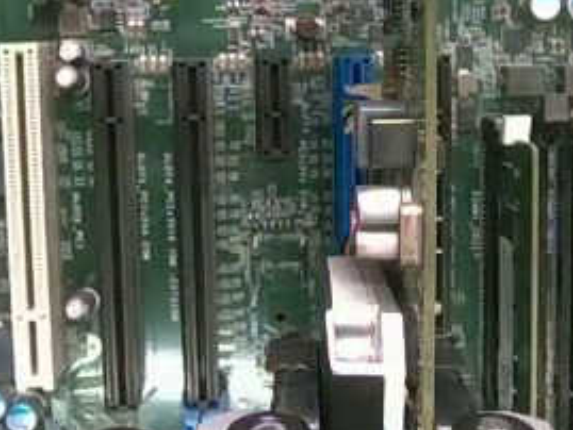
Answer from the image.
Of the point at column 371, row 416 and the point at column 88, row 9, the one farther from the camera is the point at column 88, row 9.
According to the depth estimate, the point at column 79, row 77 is 20.7 centimeters from the camera.
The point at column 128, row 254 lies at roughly 22.0 centimeters from the camera.
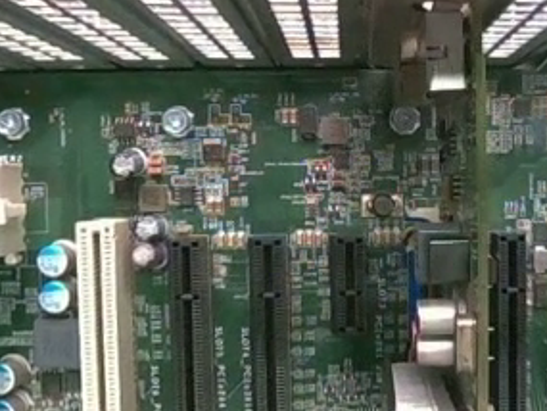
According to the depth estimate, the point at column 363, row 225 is 19.7 centimeters from the camera.
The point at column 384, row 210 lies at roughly 19.4 centimeters from the camera.
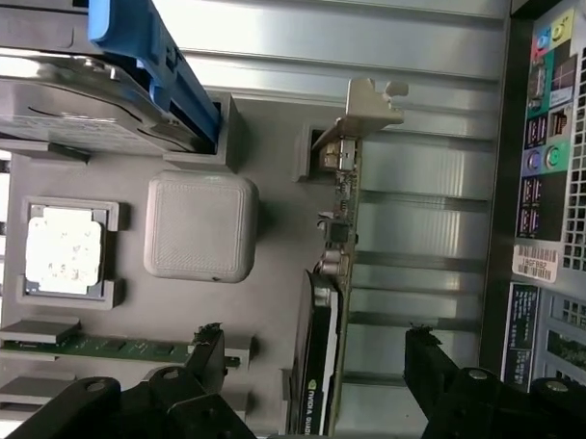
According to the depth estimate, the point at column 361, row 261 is 24.6 centimeters from the camera.
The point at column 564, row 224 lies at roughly 19.2 centimeters from the camera.
